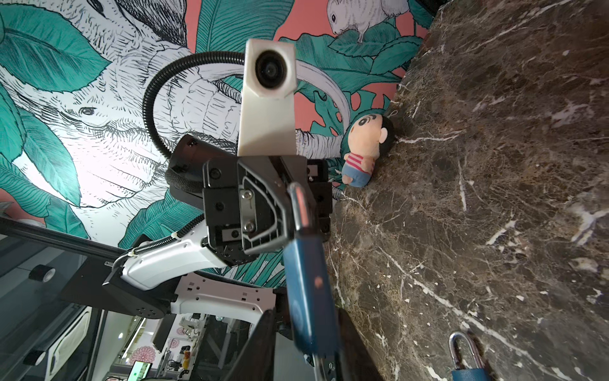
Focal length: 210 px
> For point <331, 145> and point <509, 150>, which is farther from the camera?
point <331, 145>
> For point <456, 309> and point <386, 219>, which is farther from the camera?
point <386, 219>
> For point <410, 328> and point <122, 51>, which is farther from the camera?
point <122, 51>
> depth from camera for point <352, 209>
59.3 centimeters
> Give an estimate of the distance between point <456, 309> and point <410, 328>.
7.8 centimeters
